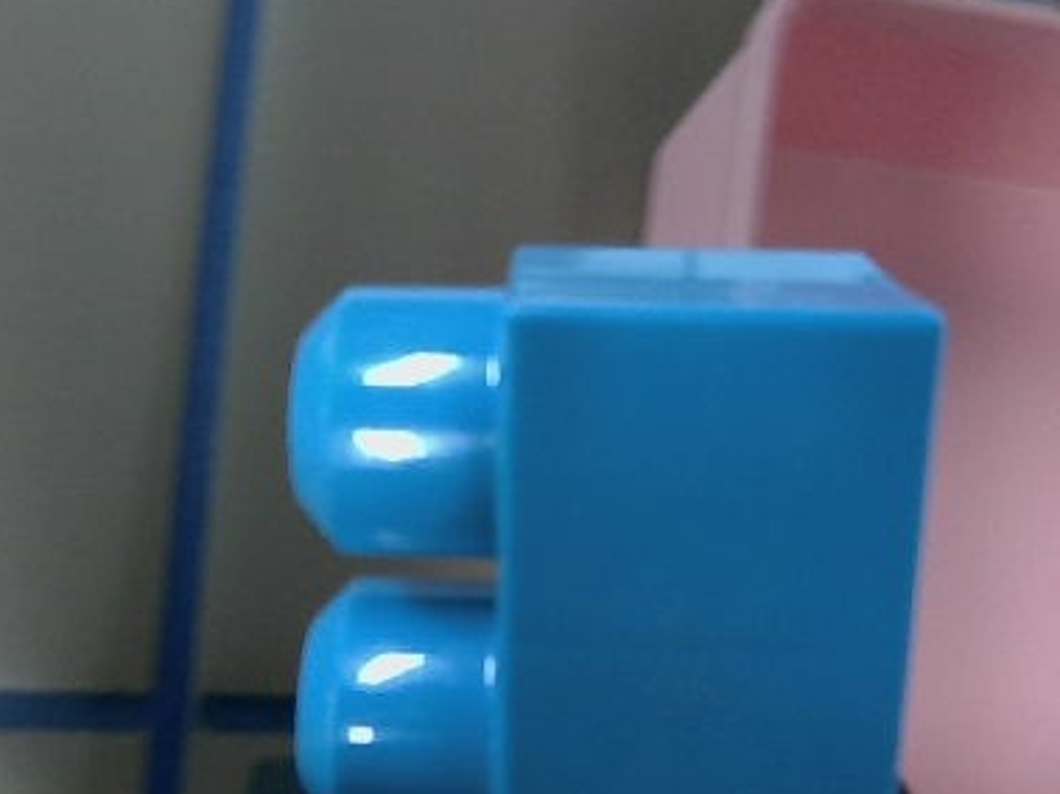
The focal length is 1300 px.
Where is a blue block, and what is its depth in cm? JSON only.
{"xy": [681, 437], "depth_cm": 11.3}
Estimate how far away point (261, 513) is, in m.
0.359
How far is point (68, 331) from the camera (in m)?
0.354
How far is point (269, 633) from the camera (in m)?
0.357
